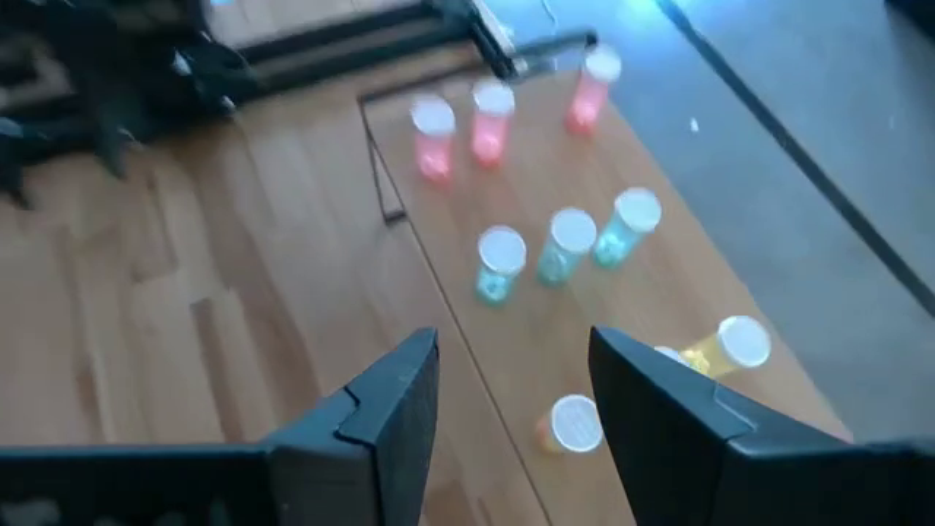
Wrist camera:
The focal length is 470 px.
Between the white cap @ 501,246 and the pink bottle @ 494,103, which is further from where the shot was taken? the pink bottle
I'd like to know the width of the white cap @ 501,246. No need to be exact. 0.03 m
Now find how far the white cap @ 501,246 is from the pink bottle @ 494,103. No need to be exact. 0.10 m
